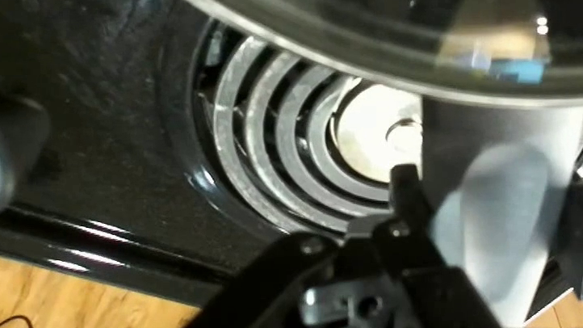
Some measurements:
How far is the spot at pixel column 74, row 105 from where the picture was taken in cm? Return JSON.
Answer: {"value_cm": 23.8}
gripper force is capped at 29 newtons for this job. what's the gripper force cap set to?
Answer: the gripper force cap is 29 newtons.
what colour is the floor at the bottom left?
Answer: the floor is a light orangey brown.
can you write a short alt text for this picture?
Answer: a robot gripper held over a stovetop with an uncovered burner in view.
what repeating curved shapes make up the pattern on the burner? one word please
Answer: rings
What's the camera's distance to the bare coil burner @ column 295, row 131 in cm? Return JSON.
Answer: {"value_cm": 22.9}
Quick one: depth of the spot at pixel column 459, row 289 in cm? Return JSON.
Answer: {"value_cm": 9.7}
